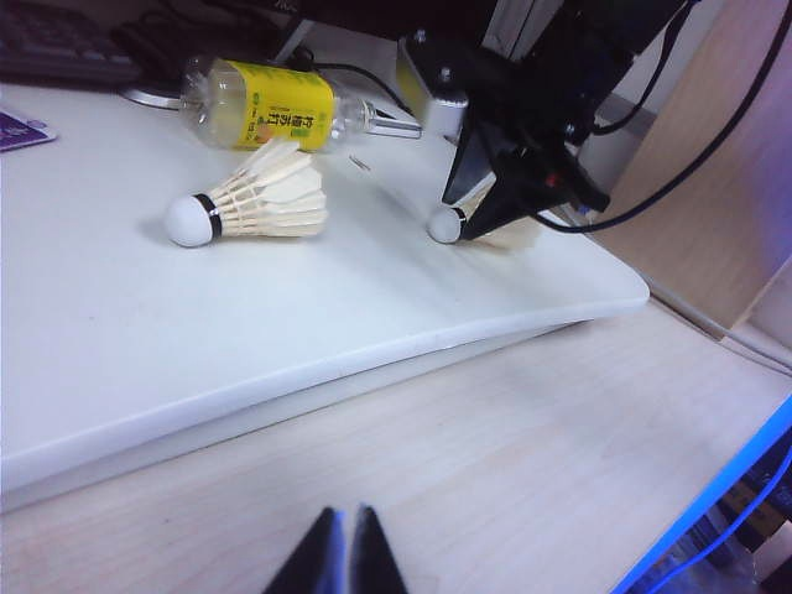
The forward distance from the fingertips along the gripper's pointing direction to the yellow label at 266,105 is 0.382 m.
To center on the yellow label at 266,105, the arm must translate left.
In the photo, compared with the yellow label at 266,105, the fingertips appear lower.
